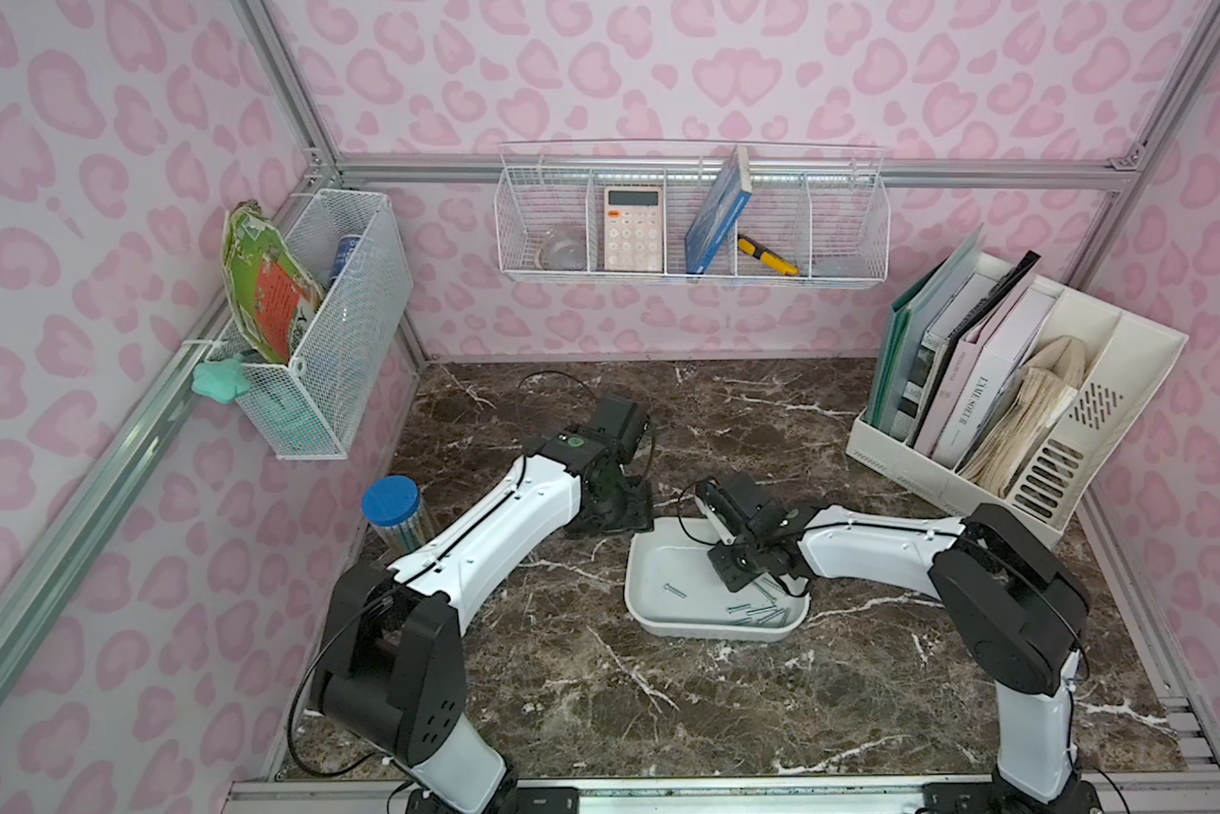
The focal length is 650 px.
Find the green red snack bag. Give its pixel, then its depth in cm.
(269, 287), 76.8 cm
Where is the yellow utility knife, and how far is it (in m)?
(747, 246), 1.005 m
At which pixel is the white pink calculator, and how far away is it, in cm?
(632, 216), 97.1 cm
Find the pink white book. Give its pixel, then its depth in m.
(1000, 339), 0.887 m
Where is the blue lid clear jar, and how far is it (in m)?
(390, 503), 0.794 m
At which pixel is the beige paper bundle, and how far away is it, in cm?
(1047, 388), 88.2 cm
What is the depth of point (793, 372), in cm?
121.1
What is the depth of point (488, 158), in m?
0.948
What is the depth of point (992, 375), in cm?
89.0
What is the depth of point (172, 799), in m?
0.696
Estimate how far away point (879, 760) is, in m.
0.790
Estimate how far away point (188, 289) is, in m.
0.727
